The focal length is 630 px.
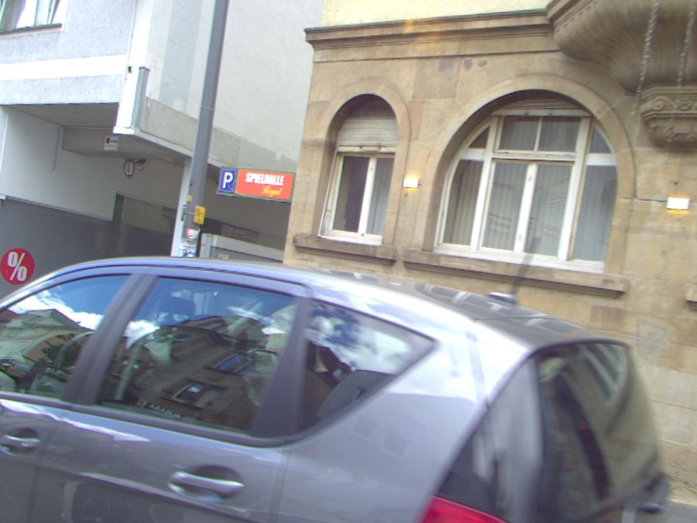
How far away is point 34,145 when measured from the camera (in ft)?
41.5

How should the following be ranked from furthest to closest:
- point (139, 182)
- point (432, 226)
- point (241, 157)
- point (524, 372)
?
point (139, 182) → point (241, 157) → point (432, 226) → point (524, 372)

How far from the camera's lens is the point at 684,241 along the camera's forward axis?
18.3ft

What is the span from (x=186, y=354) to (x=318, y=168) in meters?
6.05

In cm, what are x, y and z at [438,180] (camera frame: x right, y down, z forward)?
(102, -88, 719)

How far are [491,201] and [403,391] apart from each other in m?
4.53

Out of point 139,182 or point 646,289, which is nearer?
point 646,289

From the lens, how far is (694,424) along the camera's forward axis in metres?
5.26

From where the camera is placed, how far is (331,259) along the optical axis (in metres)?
7.82

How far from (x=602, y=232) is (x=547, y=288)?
1073 mm

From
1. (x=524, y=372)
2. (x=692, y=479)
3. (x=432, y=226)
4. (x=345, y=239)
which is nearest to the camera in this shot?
(x=524, y=372)

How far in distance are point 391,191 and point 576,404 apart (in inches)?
258

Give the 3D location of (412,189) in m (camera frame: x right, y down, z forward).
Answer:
(0.74, -0.78, 7.26)

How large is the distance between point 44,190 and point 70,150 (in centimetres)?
89

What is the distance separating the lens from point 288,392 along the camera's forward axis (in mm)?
3500

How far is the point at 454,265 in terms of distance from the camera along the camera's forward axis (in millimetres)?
6740

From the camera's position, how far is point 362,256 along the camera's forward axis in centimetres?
745

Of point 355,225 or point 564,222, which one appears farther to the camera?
point 355,225

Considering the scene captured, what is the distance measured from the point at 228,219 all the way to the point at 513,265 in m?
12.1

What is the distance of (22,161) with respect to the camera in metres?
12.5

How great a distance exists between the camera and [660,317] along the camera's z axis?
560 centimetres

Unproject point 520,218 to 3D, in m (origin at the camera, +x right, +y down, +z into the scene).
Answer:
(1.95, -0.46, 7.10)

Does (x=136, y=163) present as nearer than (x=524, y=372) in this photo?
No
